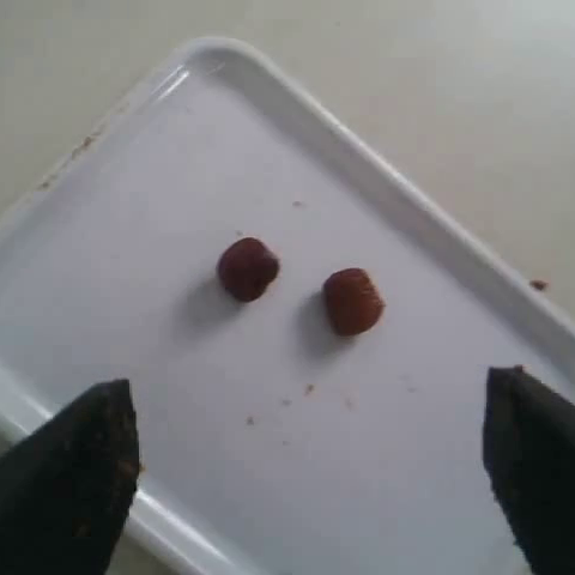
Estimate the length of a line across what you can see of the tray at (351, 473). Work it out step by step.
Real size ≈ 19.5 cm
Edge pixels: (134, 533), (424, 195)
Size in the image = sqrt((424 - 134)^2 + (533 - 195)^2) = 445 px
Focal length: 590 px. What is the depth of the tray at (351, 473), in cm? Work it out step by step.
Distance = focal length * real size / size in the image = 590 * 19.5 / 445 = 25.9 cm
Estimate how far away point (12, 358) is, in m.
0.24
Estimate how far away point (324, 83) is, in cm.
29.4
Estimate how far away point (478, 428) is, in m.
0.28
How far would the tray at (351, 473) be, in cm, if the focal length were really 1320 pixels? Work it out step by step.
Distance = focal length * real size / size in the image = 1320 * 19.5 / 445 = 57.8 cm
